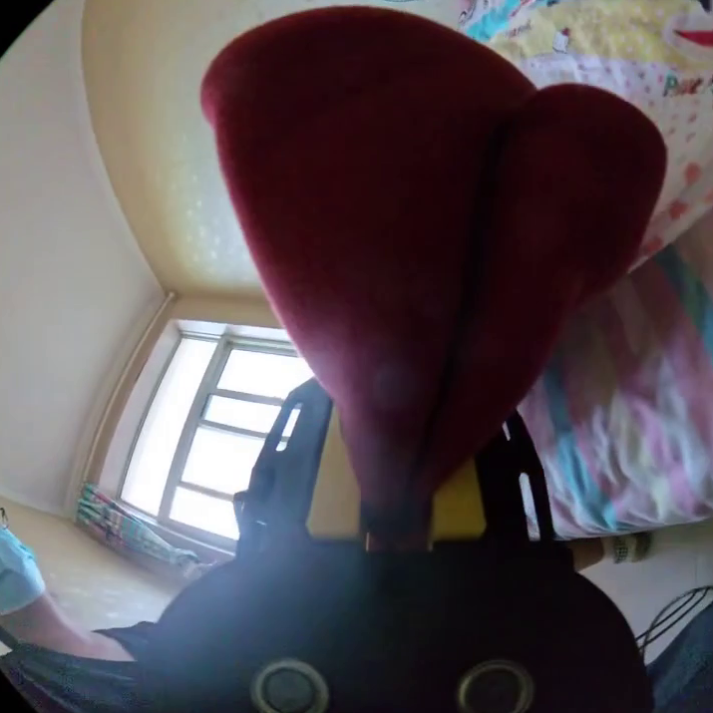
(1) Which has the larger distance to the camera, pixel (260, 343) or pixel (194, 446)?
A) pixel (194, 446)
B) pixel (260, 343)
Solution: B
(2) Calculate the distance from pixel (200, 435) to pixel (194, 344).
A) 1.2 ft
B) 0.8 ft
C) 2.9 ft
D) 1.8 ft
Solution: C
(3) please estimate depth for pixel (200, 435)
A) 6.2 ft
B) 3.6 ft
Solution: A
